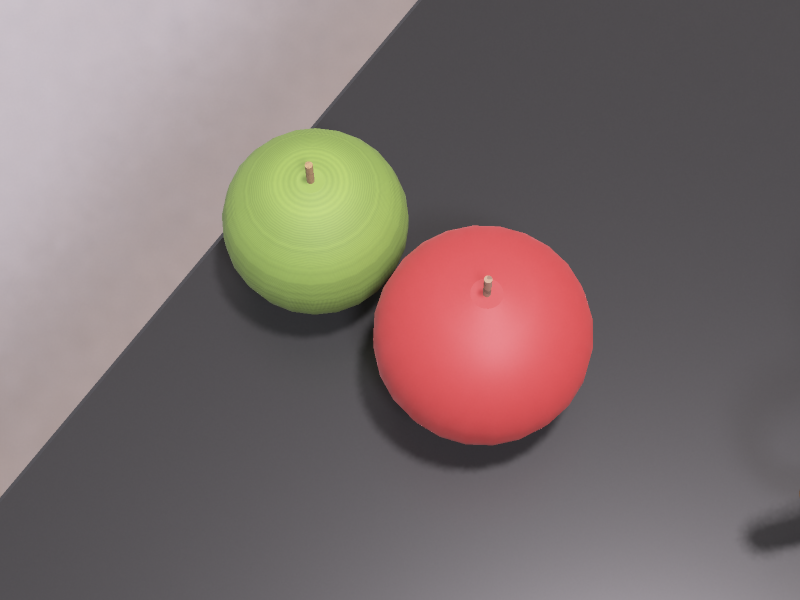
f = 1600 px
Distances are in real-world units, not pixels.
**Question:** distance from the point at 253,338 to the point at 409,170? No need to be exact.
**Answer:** about 8 centimetres

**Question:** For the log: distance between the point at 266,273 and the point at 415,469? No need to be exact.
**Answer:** about 8 centimetres

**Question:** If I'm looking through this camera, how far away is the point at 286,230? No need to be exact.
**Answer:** about 50 centimetres

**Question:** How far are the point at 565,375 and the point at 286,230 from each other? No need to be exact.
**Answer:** about 10 centimetres

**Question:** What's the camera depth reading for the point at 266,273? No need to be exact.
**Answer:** about 51 centimetres

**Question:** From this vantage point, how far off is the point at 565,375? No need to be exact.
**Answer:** about 49 centimetres

